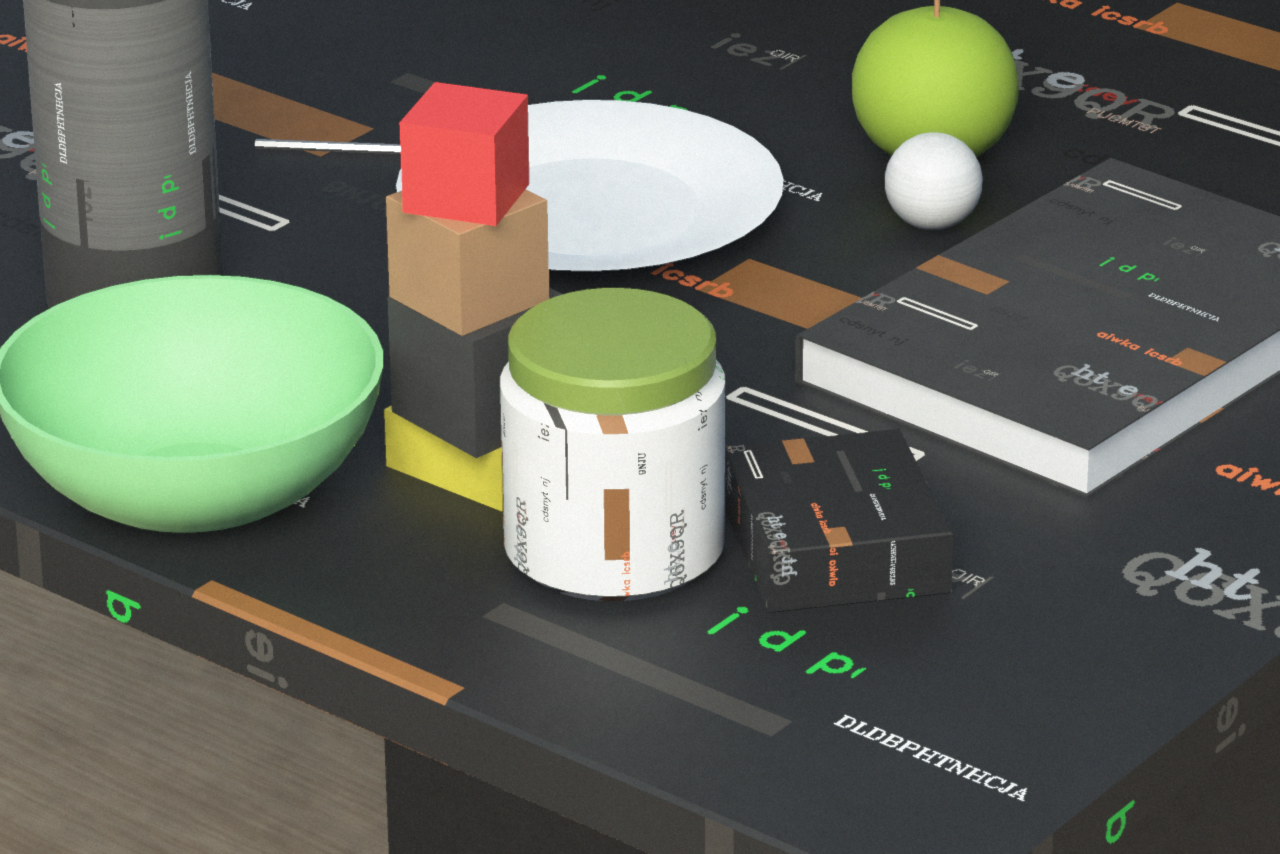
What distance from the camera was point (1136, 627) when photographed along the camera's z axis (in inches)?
70.96

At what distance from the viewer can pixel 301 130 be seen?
2.189 m

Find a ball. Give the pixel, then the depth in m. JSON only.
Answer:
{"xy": [933, 181], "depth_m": 2.068}

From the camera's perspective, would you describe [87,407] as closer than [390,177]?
Yes

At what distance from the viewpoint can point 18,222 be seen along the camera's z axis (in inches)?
82.99

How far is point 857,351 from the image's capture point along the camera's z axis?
194.9cm

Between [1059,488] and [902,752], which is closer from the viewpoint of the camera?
[902,752]

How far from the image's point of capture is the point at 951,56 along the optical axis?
2109 mm

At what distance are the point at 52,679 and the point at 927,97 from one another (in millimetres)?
1446

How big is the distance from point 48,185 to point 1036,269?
0.417m

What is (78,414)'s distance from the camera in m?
1.916

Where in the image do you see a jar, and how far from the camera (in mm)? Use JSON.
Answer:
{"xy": [613, 444], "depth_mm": 1782}

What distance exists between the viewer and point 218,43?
227.3cm

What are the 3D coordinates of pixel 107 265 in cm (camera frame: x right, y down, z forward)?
(-22.3, -6.8, 199.9)

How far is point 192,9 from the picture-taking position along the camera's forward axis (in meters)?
1.964

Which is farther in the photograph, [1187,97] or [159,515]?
[1187,97]

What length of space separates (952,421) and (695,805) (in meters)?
0.284

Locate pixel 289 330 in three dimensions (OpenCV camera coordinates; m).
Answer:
(-0.142, -0.039, 1.933)

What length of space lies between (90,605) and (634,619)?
223mm
